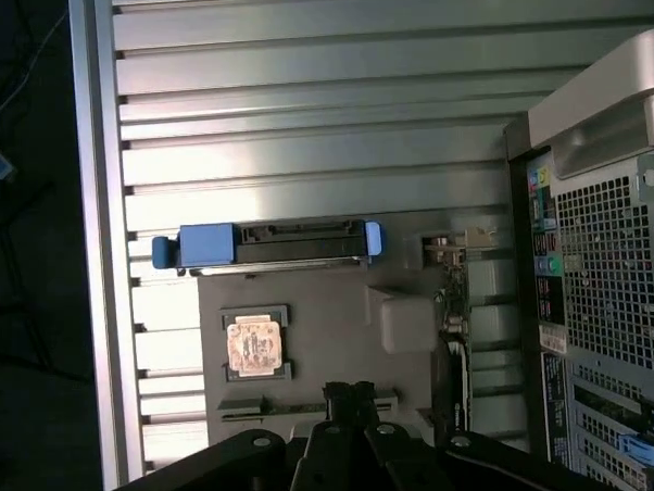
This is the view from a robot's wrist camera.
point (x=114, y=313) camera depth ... 37 centimeters.
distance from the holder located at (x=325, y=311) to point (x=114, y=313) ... 18 centimeters.
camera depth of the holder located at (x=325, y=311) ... 36 centimeters.
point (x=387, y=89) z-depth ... 38 centimeters.
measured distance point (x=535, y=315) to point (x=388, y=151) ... 19 centimeters.
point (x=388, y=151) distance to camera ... 38 centimeters.
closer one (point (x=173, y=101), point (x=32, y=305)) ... Point (x=173, y=101).
